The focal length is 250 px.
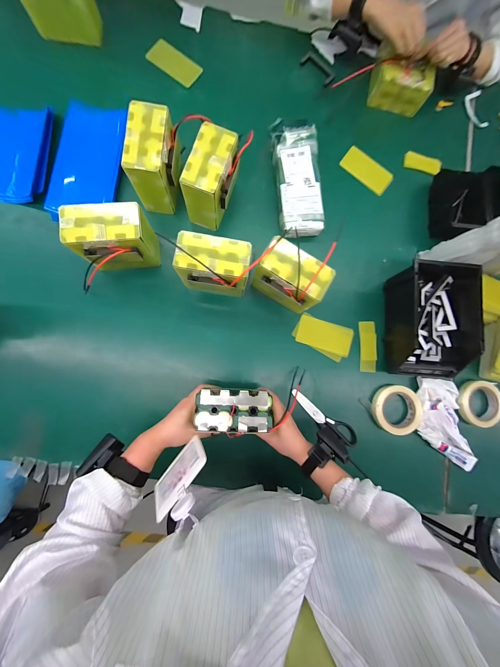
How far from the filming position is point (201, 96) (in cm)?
66.4

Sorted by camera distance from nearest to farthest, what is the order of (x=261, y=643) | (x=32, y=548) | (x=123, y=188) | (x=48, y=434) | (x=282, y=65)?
1. (x=261, y=643)
2. (x=32, y=548)
3. (x=48, y=434)
4. (x=123, y=188)
5. (x=282, y=65)

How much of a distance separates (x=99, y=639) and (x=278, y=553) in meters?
0.147

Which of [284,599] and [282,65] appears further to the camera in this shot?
[282,65]

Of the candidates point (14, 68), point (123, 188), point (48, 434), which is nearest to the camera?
point (48, 434)

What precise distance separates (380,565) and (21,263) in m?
0.838

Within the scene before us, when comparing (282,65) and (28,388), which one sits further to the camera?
(282,65)

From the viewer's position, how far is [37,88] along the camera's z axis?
0.834 m

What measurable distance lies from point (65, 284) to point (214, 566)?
0.635 metres

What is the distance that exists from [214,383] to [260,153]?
2.001 ft

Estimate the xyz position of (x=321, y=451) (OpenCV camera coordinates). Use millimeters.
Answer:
(135, 222, 468)

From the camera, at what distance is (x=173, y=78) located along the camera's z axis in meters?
0.652

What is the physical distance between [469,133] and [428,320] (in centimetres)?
58.6

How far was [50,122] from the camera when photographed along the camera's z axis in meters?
0.583

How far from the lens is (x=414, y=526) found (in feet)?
1.212

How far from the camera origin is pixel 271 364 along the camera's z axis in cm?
62.4

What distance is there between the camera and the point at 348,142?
26.75 inches

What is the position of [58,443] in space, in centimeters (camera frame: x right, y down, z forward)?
(-42.6, 24.5, 54.9)

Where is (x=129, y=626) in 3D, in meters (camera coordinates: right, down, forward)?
(-0.093, 0.226, 0.190)

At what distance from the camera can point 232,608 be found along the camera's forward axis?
0.643 ft

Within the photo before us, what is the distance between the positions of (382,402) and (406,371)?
0.092 metres

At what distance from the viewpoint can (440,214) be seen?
0.631m

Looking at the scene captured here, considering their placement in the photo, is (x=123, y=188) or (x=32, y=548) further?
(x=123, y=188)
